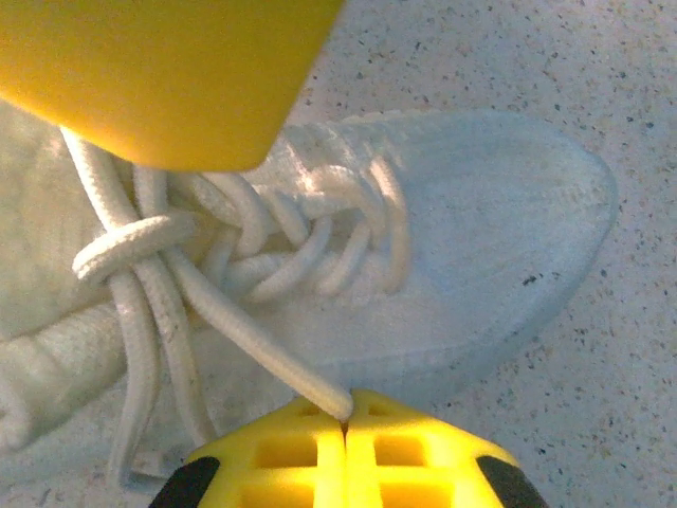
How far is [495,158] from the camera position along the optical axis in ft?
0.435

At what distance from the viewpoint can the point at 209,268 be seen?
7.6 centimetres

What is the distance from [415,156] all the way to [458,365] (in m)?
0.061

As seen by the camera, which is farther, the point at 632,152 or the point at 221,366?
the point at 632,152

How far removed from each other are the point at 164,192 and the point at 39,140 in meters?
0.019

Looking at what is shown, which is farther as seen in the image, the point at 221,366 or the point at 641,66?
the point at 641,66

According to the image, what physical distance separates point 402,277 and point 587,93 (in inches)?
5.95

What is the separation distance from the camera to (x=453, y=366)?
0.119 m

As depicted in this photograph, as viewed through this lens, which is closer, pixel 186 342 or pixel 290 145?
pixel 186 342

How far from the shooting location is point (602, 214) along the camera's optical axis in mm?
137

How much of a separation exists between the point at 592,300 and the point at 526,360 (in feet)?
0.137

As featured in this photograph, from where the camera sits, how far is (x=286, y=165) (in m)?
0.096

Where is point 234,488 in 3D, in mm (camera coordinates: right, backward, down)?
(-15, -58, 32)

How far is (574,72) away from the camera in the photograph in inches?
7.34

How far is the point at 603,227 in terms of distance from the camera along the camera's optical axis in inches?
5.42

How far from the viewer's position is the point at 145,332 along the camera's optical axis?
67mm

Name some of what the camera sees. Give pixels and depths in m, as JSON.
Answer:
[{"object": "sneaker", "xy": [476, 212], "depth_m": 0.131}]

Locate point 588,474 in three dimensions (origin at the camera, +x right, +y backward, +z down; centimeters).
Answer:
(9.5, -15.6, 8.2)
